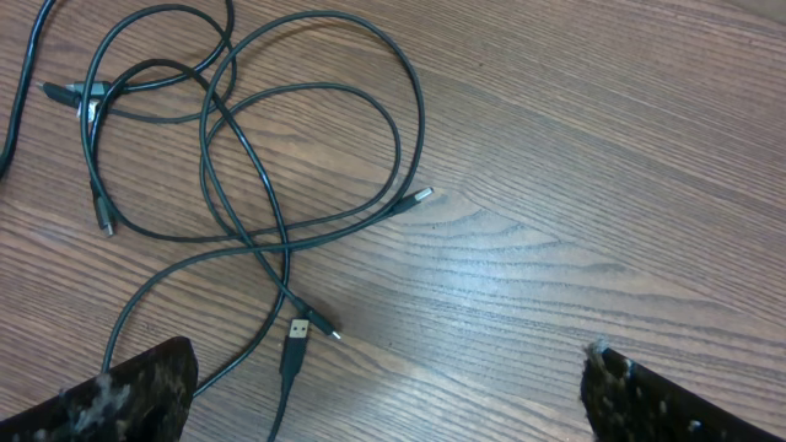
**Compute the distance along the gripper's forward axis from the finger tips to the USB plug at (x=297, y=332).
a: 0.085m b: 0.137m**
b

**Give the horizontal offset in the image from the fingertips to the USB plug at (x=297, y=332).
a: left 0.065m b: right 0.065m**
a

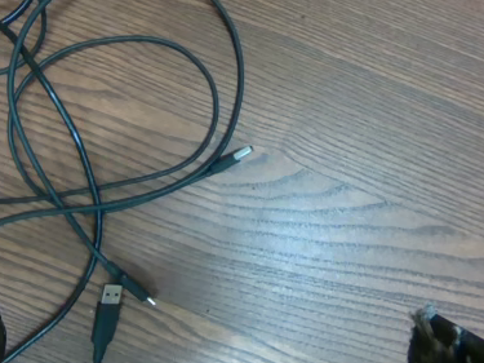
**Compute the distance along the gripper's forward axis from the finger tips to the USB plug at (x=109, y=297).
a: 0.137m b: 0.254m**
a

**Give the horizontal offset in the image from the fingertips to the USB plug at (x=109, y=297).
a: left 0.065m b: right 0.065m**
a

